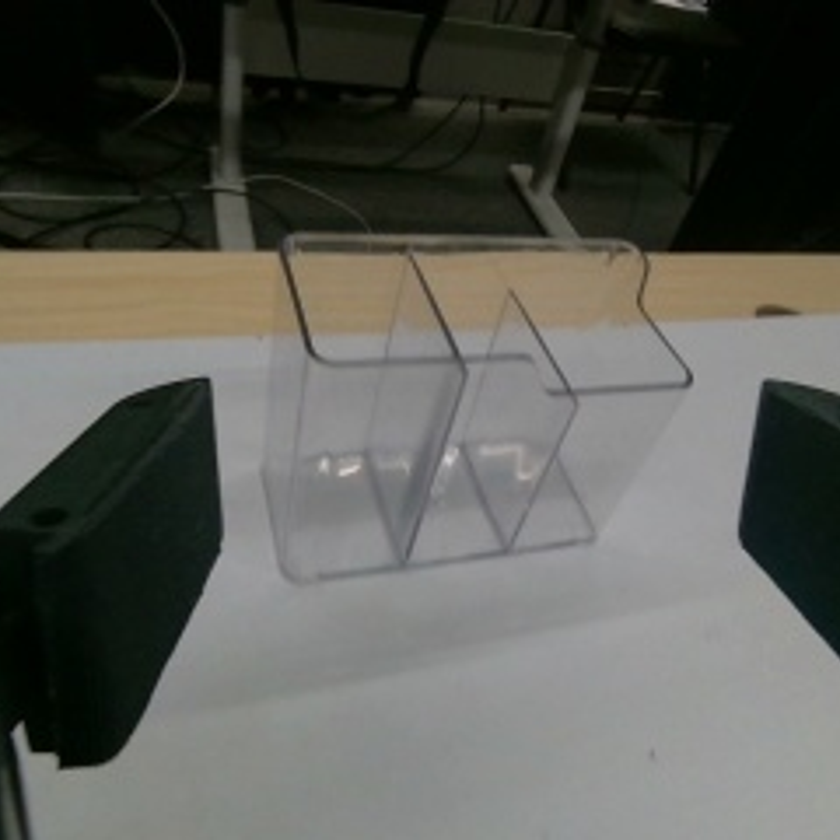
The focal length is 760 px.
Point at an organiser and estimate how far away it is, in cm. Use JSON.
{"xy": [481, 376], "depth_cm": 21.8}
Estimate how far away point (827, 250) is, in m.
1.358
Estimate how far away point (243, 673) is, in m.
0.235
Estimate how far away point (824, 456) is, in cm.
9.2
